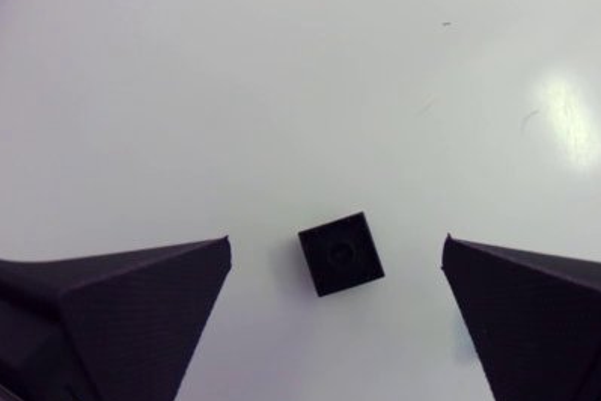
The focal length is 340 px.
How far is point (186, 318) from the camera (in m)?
0.078
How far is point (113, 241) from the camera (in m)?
0.179
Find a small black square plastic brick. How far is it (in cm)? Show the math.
Position in the image: (338, 243)
Opposite edges: (330, 222), (351, 286)
Size in pixels = √((351 - 330)² + (286 - 222)²) = 67 px
Actual size ≈ 3.1 cm
Distance = focal length · actual size / size in pixels = 340 · 3.1 / 67 = 15.7 cm
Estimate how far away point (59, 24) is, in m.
0.231
